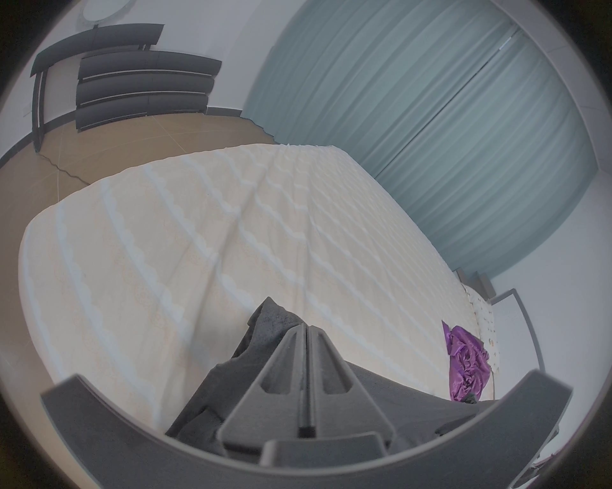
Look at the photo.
Checking: how far is the point at (423, 176) from my camera right now? Answer in centimetres. A rough figure will do. Tell me briefly.
Answer: 116 cm or so.
From the camera's point of view, is the point at (355, 355) or the point at (230, 181) farther away? Answer in a sentence.
Answer: The point at (230, 181) is the more distant one.
What's the camera depth reading for the point at (165, 258)? Answer in centimetres. A rough figure will do. Answer in a sentence.
Answer: Its depth is about 16 cm.
Which one is more in the foreground, the point at (366, 311) or the point at (317, 232)? Tell me briefly.
Answer: The point at (366, 311), by the look of it.
does the point at (405, 266) sit further than 100 cm away from the lens
Answer yes or no.
Answer: no
Find the distance between the point at (405, 266) and the point at (230, 181). Answer in centimetres. A rough figure will do. Answer in a sentence.
Answer: That's roughly 57 cm.
How far apart, point to point, are the point at (423, 176) and the point at (355, 355)? Answer in centimetres. A rough figure will do. Tell me briefly.
Answer: Estimated: 151 cm.
